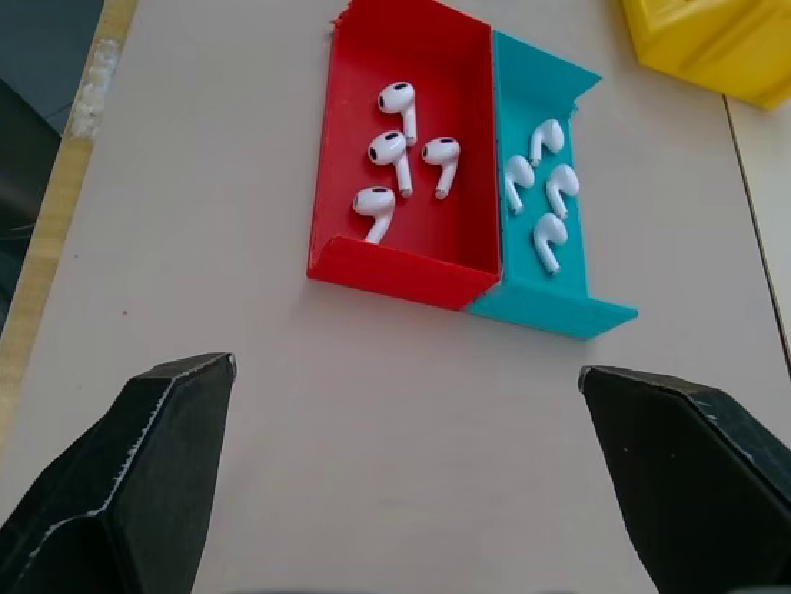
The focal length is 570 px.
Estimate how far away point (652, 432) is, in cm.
8.1
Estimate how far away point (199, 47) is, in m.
0.25
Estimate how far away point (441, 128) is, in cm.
28.7
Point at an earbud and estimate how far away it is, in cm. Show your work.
Location: (399, 96)
Edges: (387, 86), (417, 125)
Apparent size = √((417 - 387)² + (125 - 86)²) = 49 px
True size ≈ 2.3 cm
Depth = focal length · true size / apparent size = 570 · 2.3 / 49 = 26.8 cm
